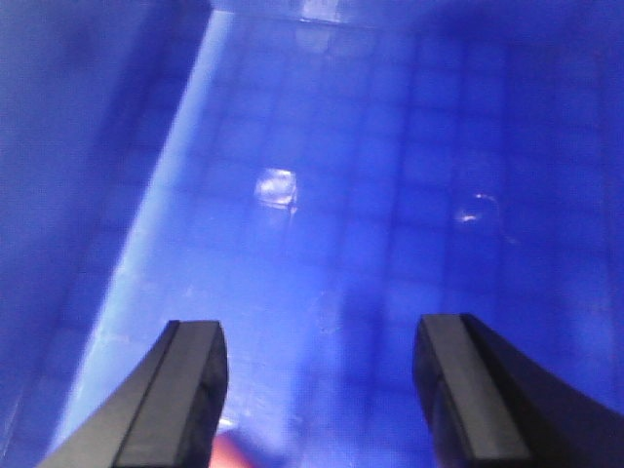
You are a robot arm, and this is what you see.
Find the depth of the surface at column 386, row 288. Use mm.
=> It's roughly 289 mm from the lens.
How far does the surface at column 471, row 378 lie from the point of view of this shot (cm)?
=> I'd estimate 9.2 cm.
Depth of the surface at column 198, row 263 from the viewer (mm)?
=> Maybe 301 mm.
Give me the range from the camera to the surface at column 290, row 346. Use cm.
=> 27.7 cm.
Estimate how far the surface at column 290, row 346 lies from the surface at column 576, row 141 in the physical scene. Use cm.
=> Around 23.4 cm, point to point.
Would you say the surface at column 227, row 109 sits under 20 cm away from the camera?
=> no
